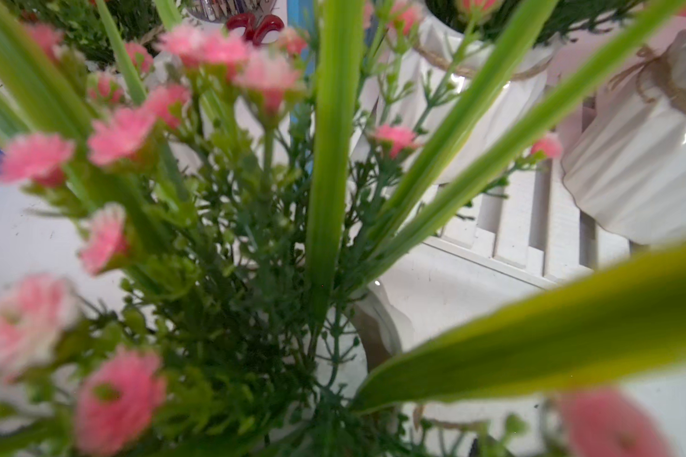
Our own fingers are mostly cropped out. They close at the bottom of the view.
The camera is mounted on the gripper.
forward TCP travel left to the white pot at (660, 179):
114 millimetres
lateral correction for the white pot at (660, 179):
right
